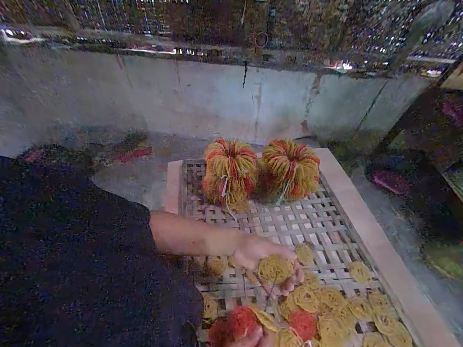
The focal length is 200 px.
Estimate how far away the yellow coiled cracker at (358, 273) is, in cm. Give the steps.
Opposite edges: (348, 272), (370, 272)
True size: about 6.7 cm
Apparent size = 370 - 348 = 22 px
Distance = focal length * true size / apparent size = 200 * 6.7 / 22 = 60.9 cm
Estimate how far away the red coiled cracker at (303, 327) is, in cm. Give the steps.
Opposite edges: (303, 310), (303, 341)
True size: about 8.1 cm
Apparent size = 341 - 310 = 31 px
Distance = focal length * true size / apparent size = 200 * 8.1 / 31 = 52.3 cm
